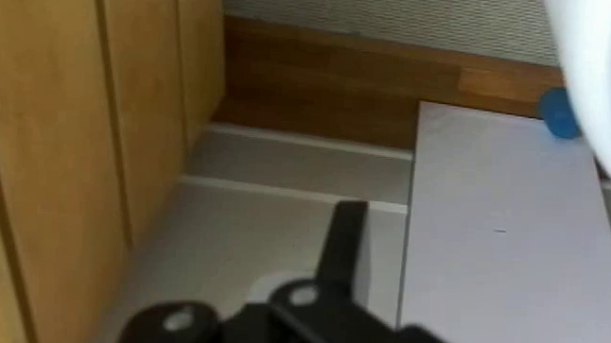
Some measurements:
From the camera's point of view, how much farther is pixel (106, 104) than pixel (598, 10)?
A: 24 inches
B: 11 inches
A

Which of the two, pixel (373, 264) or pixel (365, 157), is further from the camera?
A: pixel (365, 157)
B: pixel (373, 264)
A

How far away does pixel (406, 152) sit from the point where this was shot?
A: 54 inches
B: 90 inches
A

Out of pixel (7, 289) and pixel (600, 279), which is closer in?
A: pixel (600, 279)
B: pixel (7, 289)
B

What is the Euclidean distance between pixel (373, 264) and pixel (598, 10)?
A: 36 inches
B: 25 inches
A

